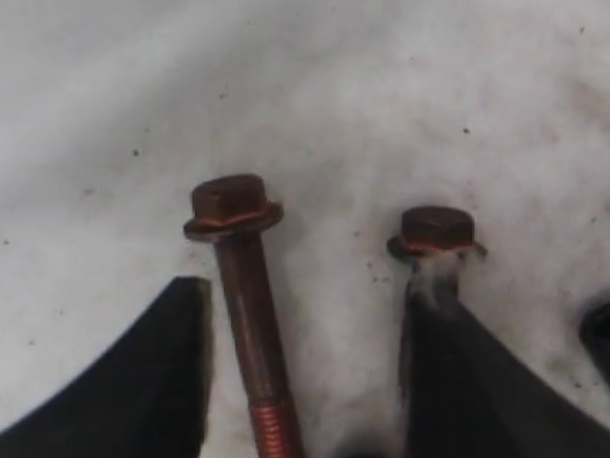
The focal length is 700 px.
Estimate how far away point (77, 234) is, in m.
0.148
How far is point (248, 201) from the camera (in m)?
0.139
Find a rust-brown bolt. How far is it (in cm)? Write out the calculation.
Location: (231, 207)
Edge pixels: (228, 177), (257, 455)
Size in pixels = sqrt((257 - 228)**2 + (455 - 177)**2) = 280 px
True size ~ 6.0 cm
Depth = focal length * true size / size in pixels = 700 * 6.0 / 280 = 15.0 cm
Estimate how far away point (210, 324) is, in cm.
11.6
